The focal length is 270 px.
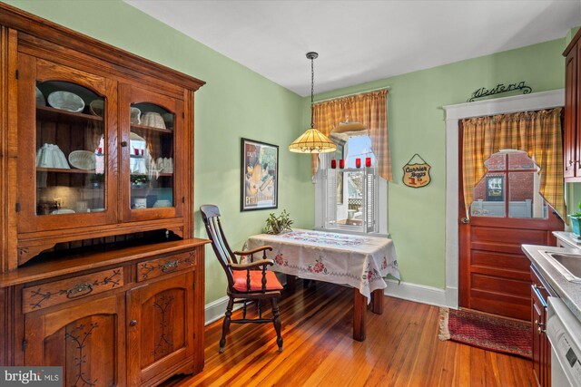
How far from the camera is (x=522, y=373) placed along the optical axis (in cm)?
205

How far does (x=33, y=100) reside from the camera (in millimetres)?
1425

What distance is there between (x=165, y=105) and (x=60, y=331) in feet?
4.97

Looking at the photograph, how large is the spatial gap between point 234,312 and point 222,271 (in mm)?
482

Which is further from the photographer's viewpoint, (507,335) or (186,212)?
(507,335)

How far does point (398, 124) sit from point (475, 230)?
155 cm

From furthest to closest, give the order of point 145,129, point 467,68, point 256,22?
point 467,68
point 256,22
point 145,129

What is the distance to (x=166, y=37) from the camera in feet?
8.23

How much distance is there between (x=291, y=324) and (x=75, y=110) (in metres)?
2.54

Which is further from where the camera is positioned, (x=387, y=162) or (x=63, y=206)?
(x=387, y=162)

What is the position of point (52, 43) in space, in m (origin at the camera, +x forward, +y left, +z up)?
(1.47, 1.27, 0.81)

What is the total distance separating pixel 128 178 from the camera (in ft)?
5.96

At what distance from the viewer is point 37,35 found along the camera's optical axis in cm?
141

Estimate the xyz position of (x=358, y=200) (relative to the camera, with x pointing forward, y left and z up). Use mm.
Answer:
(3938, -970, -104)

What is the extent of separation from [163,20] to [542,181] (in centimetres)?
389

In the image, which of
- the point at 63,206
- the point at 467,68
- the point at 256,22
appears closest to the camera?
the point at 63,206

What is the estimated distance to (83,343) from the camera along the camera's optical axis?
1496mm

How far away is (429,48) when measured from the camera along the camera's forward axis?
9.43 feet

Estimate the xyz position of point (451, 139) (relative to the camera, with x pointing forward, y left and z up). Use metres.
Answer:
(3.18, -1.87, 0.63)

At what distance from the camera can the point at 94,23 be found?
205cm

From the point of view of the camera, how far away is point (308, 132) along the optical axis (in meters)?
2.75

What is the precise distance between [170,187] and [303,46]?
1958mm

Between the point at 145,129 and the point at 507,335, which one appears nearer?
the point at 145,129
